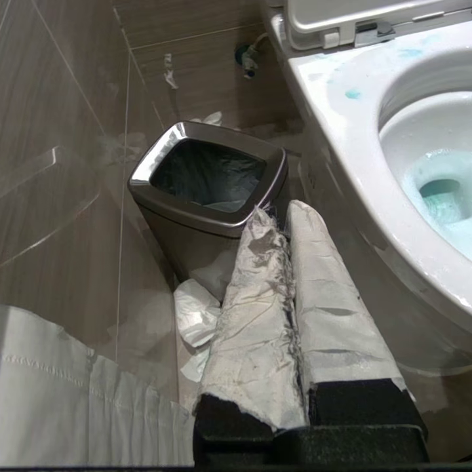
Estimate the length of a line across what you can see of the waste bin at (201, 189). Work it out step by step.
Physical span ≈ 23.6 cm
Opposite edges: (166, 256), (233, 130)
Span in the image = √((233 − 166)² + (256 − 130)²) = 143 px
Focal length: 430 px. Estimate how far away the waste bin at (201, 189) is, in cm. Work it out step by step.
Depth = focal length × physical span ÷ span in the image = 430 × 23.6 ÷ 143 = 71.0 cm
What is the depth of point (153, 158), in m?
0.682
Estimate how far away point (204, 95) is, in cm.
105.0
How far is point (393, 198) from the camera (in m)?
0.435
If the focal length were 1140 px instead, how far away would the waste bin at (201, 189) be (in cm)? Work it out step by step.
Depth = focal length × physical span ÷ span in the image = 1140 × 23.6 ÷ 143 = 188.1 cm
